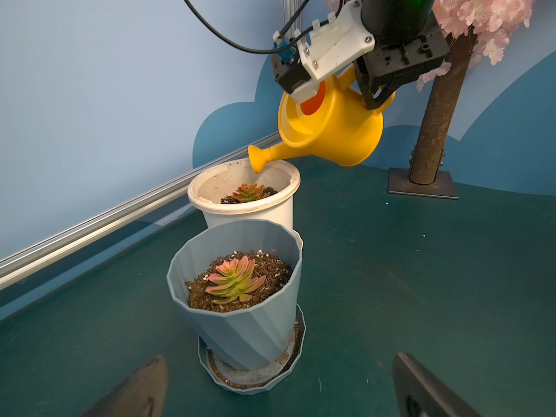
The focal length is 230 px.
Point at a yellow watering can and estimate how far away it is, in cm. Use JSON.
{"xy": [334, 129], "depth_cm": 27.2}
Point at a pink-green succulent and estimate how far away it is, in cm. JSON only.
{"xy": [234, 279], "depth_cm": 24.5}
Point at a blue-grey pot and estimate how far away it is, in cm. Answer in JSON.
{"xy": [250, 332], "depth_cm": 20.0}
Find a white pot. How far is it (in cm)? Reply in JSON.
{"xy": [250, 213], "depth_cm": 29.6}
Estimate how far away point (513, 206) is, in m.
0.486
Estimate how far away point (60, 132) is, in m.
0.366
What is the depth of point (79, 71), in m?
0.363
